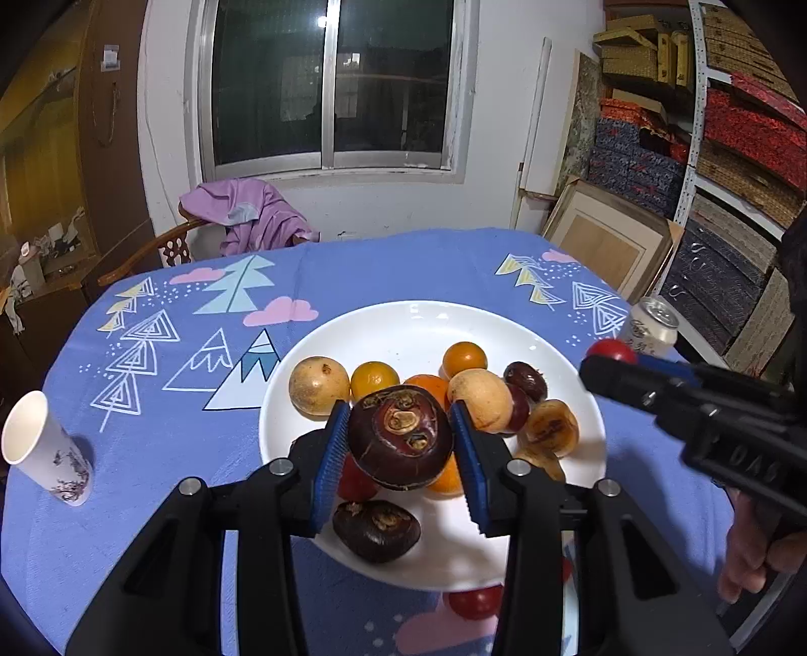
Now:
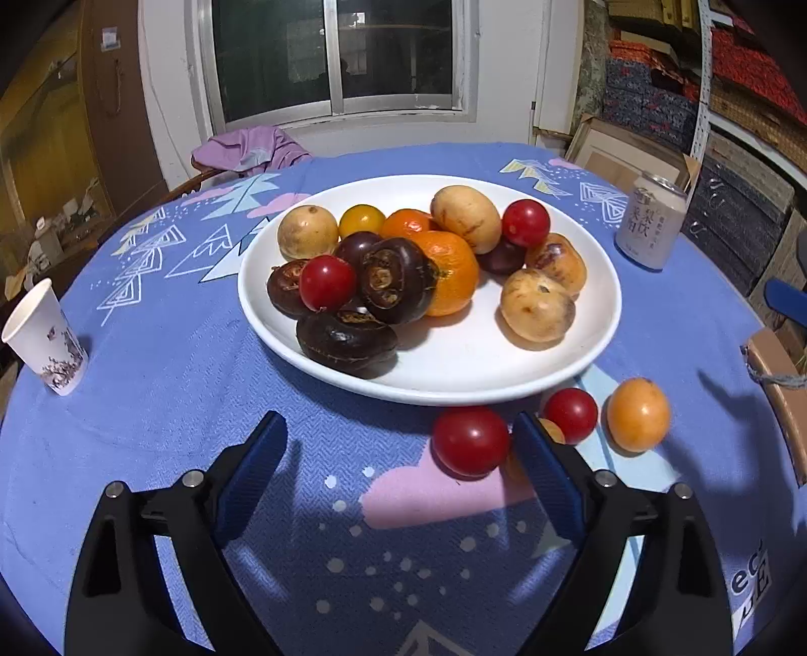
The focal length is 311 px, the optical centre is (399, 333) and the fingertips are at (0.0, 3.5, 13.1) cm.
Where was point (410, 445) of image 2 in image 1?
[428, 597]
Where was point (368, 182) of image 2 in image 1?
[374, 313]
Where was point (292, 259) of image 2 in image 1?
[307, 415]
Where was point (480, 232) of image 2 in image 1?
[495, 426]
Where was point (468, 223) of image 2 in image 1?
[485, 420]
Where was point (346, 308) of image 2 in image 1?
[375, 502]
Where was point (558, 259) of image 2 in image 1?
[557, 435]
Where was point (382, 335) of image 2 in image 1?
[409, 534]
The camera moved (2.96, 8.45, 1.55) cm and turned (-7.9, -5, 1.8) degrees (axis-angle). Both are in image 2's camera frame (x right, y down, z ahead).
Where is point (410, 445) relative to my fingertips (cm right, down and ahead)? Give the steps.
Same point in image 1: (428, 597)
Lens distortion: too large to triangulate
Depth ≈ 13.6 cm
Right of the camera ≈ 0.5 cm
Down from the camera ≈ 5.2 cm
Offset = (right, down, depth) − fingertips = (0.5, 5.2, 13.6) − (0.0, 3.5, 13.1) = (0.5, 1.7, 0.5) cm
Would closing now pinch that exact spot? maybe
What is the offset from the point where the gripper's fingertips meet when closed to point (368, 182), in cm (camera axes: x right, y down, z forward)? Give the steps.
Same point in image 1: (374, 313)
Lens distortion: too large to triangulate
Depth ≈ 27.5 cm
Right of the camera ≈ -2.9 cm
Down from the camera ≈ -14.6 cm
Offset = (right, down, depth) − fingertips = (-2.9, -14.6, 27.5) − (0.0, 3.5, 13.1) = (-2.9, -18.1, 14.4) cm
Would closing now pinch that exact spot? no
